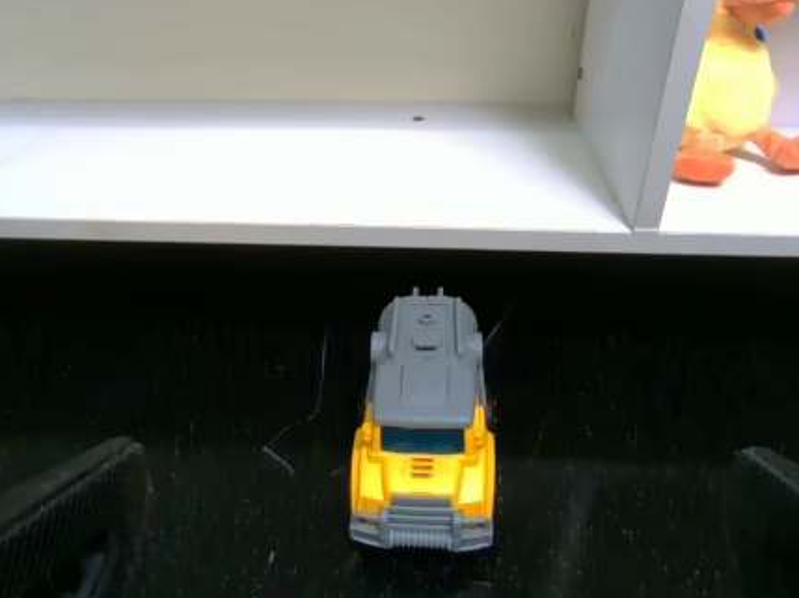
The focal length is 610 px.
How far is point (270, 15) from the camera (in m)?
0.43
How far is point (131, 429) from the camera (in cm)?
31.4
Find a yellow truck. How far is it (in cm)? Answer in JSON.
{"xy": [423, 449], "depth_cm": 23.4}
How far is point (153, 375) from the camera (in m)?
0.35
